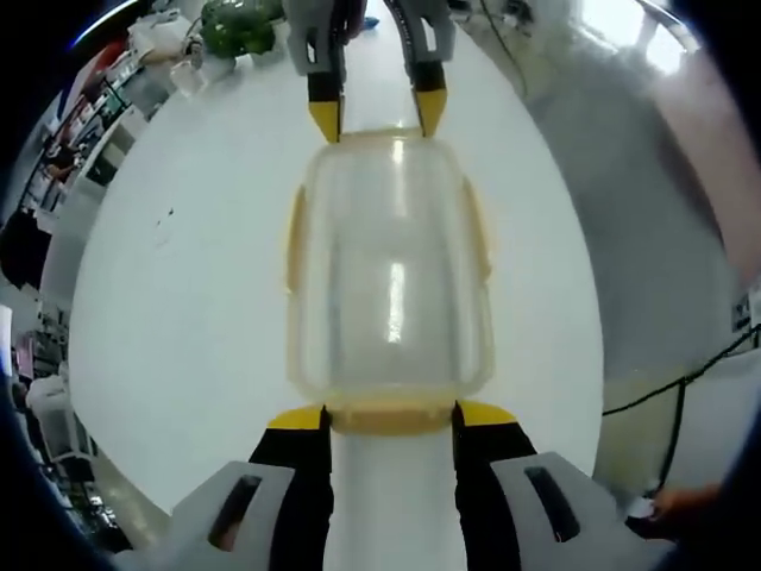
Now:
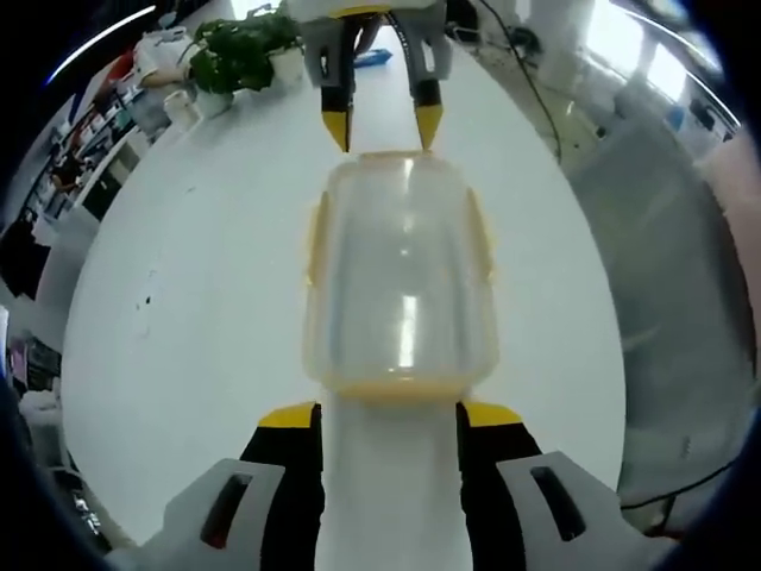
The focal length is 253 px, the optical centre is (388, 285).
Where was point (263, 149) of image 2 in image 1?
[271, 95]
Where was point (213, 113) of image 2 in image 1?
[217, 78]
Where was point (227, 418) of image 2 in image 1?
[237, 278]
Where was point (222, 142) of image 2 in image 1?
[232, 96]
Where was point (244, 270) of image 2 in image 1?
[260, 170]
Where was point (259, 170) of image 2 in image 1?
[269, 109]
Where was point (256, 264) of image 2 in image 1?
[270, 165]
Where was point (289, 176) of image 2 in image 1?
[295, 110]
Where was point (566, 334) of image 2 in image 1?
[520, 203]
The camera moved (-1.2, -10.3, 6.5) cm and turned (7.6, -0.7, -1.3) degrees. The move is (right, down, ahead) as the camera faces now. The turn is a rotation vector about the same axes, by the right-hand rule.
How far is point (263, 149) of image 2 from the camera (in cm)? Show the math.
In image 1: (271, 95)
Lens distortion: too large to triangulate
Depth ~ 33.4 cm
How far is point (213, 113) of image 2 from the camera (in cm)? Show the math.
In image 1: (217, 78)
Lens distortion: too large to triangulate
Depth ~ 46.0 cm
